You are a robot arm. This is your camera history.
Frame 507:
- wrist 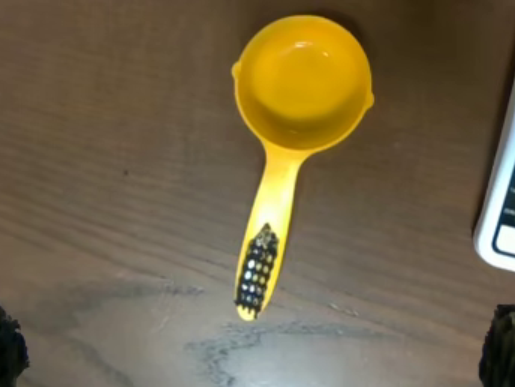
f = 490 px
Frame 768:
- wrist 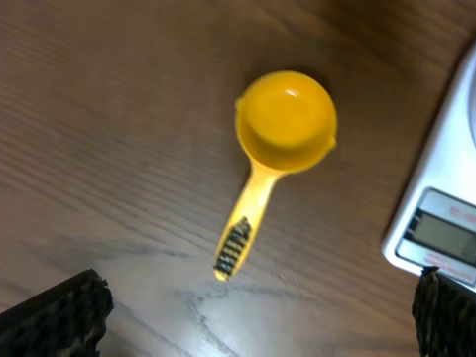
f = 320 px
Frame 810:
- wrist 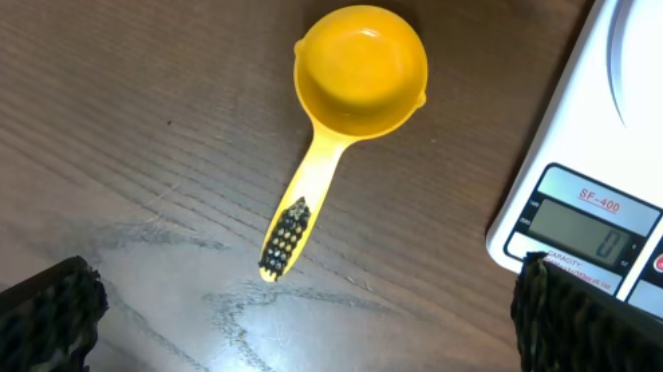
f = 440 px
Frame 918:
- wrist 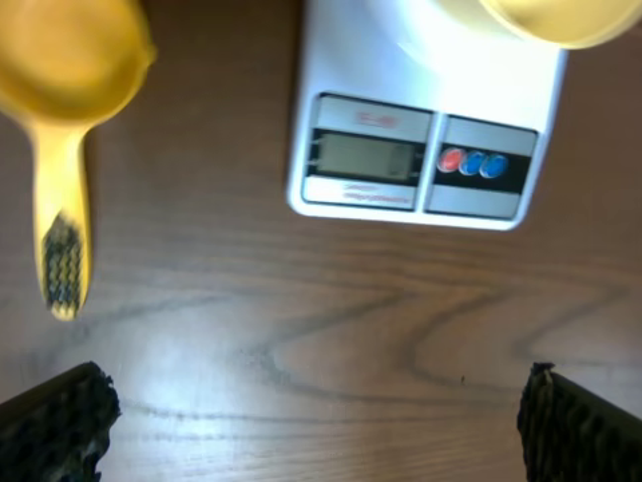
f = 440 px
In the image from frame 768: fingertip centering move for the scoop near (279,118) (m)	right: 0.012; up: 0.008
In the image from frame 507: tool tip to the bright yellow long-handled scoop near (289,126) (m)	0.171
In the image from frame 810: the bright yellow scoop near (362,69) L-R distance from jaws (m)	right: 0.028
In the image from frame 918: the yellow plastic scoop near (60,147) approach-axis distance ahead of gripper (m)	0.105
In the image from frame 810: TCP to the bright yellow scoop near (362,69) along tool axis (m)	0.157
